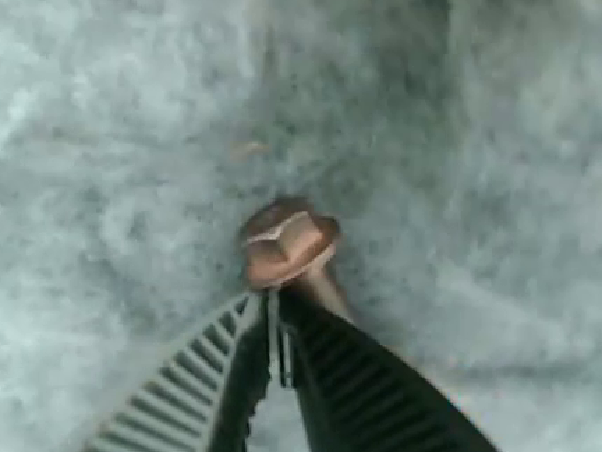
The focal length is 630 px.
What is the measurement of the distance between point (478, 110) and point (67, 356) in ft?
0.328

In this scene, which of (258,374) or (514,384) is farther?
(514,384)

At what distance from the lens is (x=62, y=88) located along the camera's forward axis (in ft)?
0.408

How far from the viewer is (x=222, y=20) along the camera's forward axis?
0.402 ft

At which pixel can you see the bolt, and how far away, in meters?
(290, 246), 0.119 meters

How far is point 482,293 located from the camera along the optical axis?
0.449 ft

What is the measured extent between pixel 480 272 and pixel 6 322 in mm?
100

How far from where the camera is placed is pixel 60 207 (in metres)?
0.129

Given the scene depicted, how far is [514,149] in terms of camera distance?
13.0cm

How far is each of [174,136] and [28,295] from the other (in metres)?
0.045

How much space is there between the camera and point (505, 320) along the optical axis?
138 mm

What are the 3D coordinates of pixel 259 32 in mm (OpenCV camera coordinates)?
(-8, -37, 123)

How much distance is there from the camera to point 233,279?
134 millimetres

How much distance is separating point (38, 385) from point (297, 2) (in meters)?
0.096

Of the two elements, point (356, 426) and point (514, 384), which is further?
point (514, 384)

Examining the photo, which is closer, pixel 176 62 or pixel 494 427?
pixel 176 62

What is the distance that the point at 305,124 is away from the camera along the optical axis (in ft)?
0.418

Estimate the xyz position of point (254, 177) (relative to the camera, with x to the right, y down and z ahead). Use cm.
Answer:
(-1.0, -1.0, 13.0)
